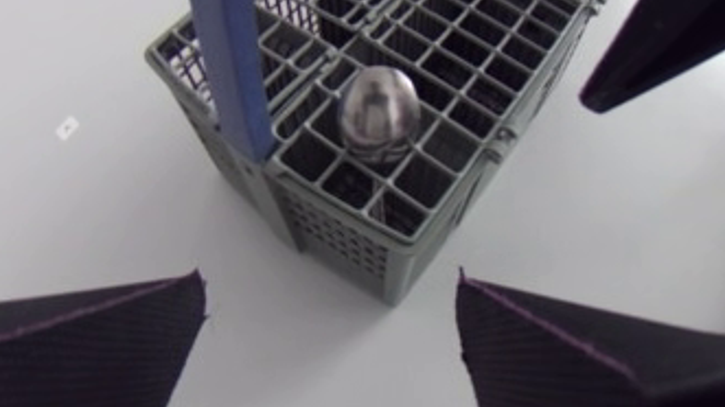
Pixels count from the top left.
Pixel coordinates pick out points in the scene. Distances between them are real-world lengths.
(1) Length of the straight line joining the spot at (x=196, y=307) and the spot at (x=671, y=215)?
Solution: 12.2 inches.
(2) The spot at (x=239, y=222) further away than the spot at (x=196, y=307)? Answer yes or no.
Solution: Yes.
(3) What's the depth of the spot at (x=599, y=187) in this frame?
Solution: 11.9 inches.
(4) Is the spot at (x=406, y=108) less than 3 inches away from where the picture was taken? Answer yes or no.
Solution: No.
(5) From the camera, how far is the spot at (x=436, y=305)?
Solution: 10.9 inches.
